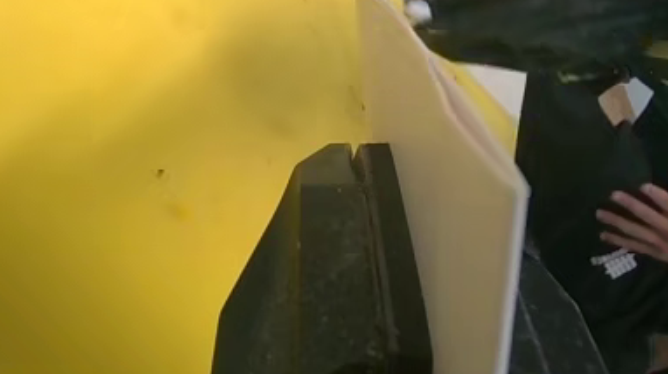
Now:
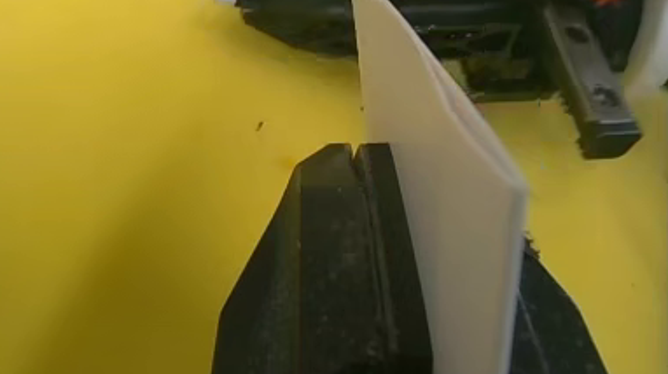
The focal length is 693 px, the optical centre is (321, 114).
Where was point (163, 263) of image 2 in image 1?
[51, 295]
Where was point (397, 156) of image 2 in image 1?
on the gripper
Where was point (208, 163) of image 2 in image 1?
[107, 201]
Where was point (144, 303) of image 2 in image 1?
[27, 333]
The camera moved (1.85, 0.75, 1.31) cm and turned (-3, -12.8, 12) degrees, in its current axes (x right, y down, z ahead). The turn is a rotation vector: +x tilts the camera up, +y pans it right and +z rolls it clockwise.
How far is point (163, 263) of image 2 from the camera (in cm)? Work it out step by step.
In image 1: (51, 295)
Lens distortion: small
Corrected for the turn = (51, 295) rotated by (3, 12.8, -12) degrees = (255, 282)
Parallax in x = 255 - 163 = 92 px
Pixels from centre = 255 - 321 = -66 px
Depth = (focal length · move right - pixels from centre · move ahead) / parallax = (693 · 1.85 - (-66) · 1.31) / 92 = (1282.05 - (-86.46)) / 92 = 1368.51 / 92 = 14.9 cm
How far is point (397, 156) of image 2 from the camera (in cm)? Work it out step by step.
In image 1: it moves with the camera, so can't triangulate
Depth by eye ≈ 7.8 cm
